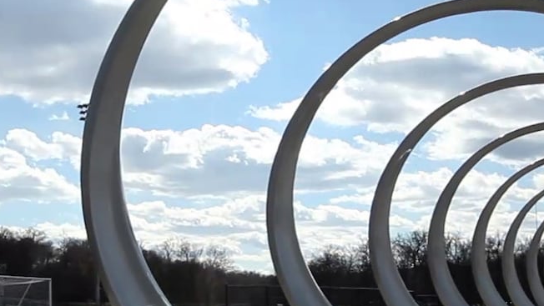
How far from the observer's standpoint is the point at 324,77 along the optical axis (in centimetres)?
1230

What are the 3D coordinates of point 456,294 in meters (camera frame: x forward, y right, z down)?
(16.99, 3.14, 2.43)

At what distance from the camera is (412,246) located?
212ft

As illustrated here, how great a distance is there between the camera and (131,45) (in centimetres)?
874

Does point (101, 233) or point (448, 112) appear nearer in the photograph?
point (101, 233)

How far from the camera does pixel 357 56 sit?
12.1 metres

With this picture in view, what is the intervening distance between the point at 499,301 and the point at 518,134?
4169 millimetres

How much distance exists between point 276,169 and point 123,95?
374 centimetres

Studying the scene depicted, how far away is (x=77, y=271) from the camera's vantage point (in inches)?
2624

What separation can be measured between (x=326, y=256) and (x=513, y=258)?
42637mm

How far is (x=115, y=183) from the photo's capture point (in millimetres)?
8725

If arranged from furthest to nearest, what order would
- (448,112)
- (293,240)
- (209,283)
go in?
(209,283)
(448,112)
(293,240)

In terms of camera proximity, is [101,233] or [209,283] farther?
[209,283]

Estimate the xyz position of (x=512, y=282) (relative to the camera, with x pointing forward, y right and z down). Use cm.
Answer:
(2234, 534, 290)

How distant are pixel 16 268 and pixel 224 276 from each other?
52.9ft

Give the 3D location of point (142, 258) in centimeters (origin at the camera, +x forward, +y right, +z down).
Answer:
(866, -116, 95)

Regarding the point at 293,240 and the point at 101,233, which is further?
the point at 293,240

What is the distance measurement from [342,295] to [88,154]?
35.5m

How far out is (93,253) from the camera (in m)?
8.32

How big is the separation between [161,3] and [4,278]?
34378 mm

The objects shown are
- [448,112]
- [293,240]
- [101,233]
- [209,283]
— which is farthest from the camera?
[209,283]

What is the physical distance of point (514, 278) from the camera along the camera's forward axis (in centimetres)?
2201

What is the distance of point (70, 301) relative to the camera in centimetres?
5528
